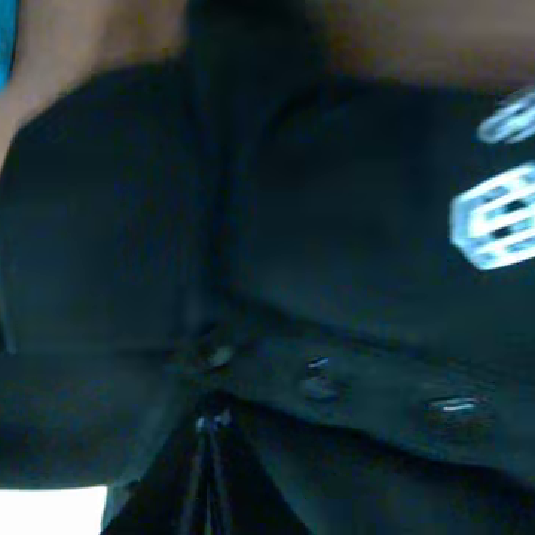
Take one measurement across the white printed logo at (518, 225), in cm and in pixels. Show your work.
Real size: about 2.5 cm
Edges: (499, 173), (531, 258)
Size in pixels = sqrt((531 - 499)^2 + (258 - 173)^2) = 91 px
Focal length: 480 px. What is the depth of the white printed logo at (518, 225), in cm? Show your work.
Distance = focal length * real size / size in pixels = 480 * 2.5 / 91 = 13.2 cm
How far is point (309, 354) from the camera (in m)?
0.186
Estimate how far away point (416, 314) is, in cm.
15.6
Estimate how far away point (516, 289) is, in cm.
13.8
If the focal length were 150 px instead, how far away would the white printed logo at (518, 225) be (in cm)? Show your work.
Distance = focal length * real size / size in pixels = 150 * 2.5 / 91 = 4.1 cm
